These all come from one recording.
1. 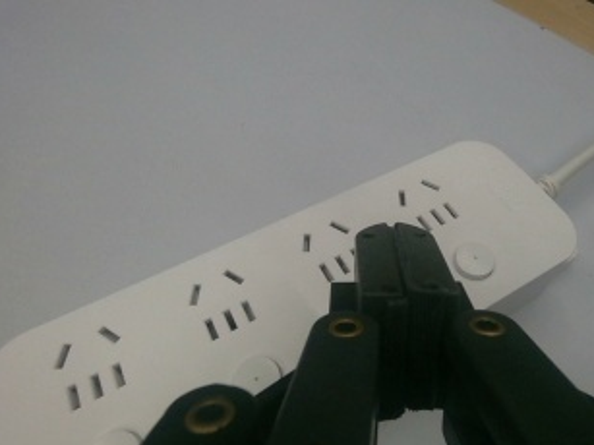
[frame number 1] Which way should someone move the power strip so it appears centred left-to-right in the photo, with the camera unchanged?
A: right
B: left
A: right
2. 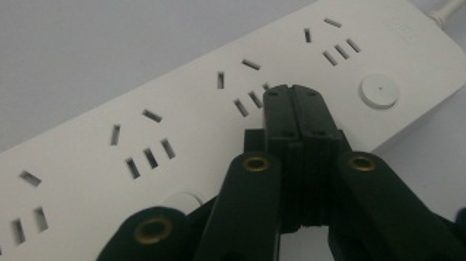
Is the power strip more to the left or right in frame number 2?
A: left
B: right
A: left
